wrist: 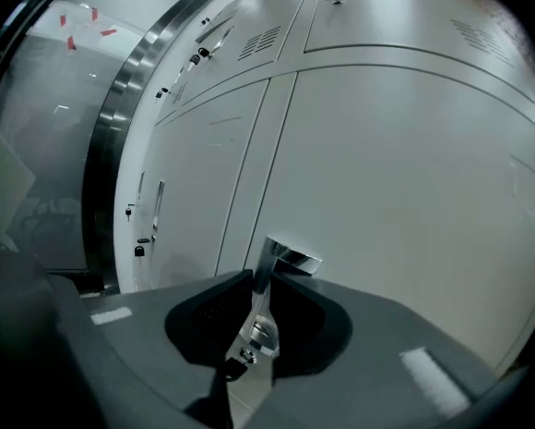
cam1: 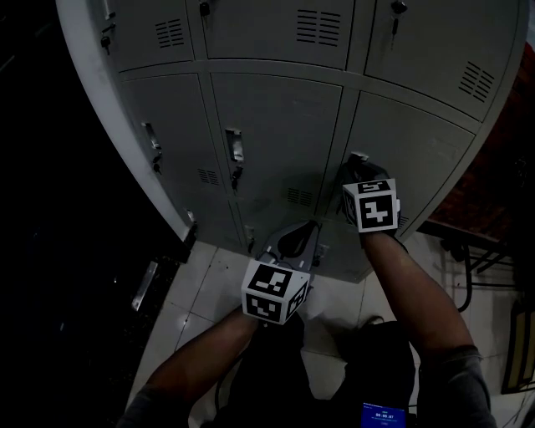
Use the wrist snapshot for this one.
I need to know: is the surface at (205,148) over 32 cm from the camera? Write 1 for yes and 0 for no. 0
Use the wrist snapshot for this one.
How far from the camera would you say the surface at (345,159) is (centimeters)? Around 7.6 cm.
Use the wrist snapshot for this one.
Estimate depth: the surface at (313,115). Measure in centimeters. Around 8.6 cm.
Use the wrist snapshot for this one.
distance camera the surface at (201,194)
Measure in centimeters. Around 15.8 cm.
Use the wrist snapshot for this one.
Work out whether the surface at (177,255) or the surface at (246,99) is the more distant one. The surface at (177,255).
